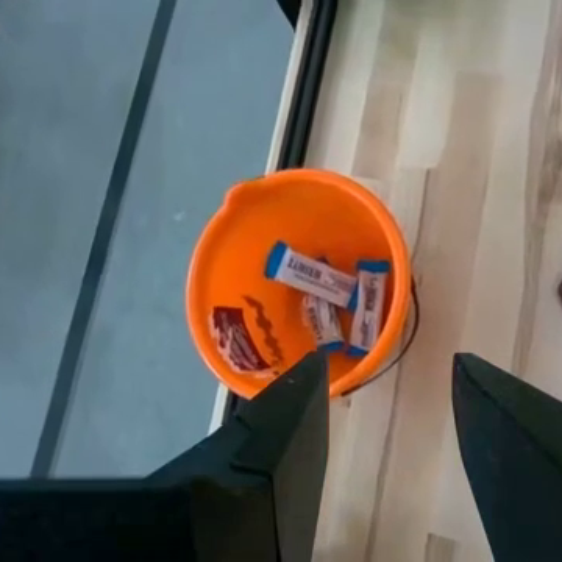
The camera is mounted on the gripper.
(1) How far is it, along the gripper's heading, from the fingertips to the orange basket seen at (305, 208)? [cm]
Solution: about 30cm
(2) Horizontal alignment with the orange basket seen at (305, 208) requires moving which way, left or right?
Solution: left
